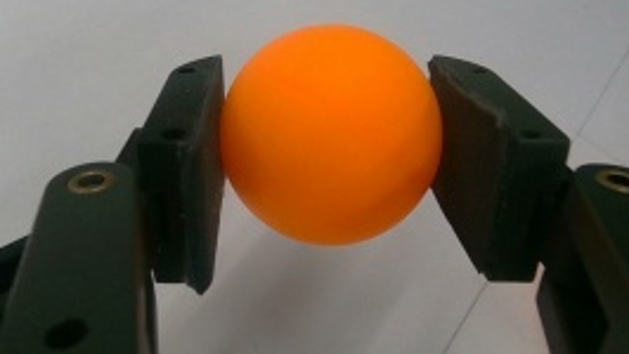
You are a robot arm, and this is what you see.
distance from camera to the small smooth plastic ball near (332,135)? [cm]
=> Around 8.9 centimetres.
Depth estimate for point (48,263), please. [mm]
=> Around 60 millimetres.
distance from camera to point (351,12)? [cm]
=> Around 19.2 centimetres.
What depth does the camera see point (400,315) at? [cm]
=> Around 14.5 centimetres.
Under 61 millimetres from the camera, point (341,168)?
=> No.
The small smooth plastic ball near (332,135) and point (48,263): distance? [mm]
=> Around 48 millimetres.
